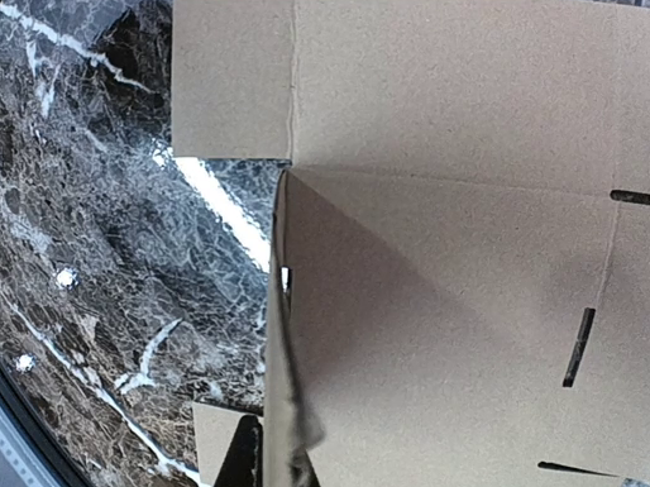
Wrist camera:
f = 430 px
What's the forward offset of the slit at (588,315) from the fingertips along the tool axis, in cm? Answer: 2.5
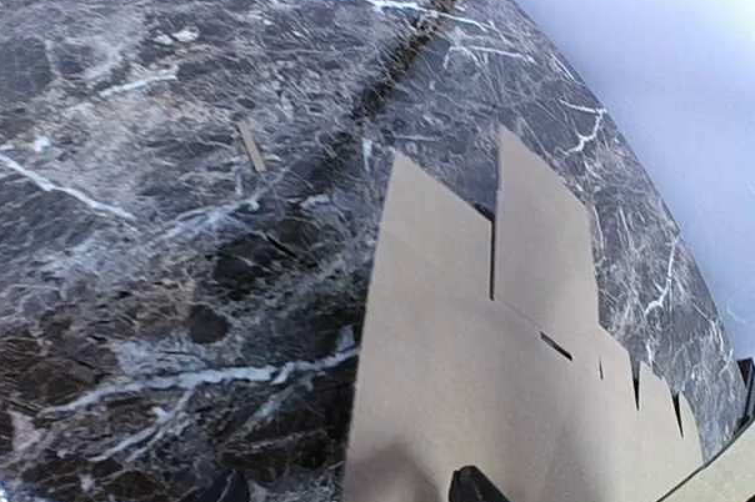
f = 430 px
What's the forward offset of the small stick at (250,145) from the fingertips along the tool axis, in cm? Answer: 14.5
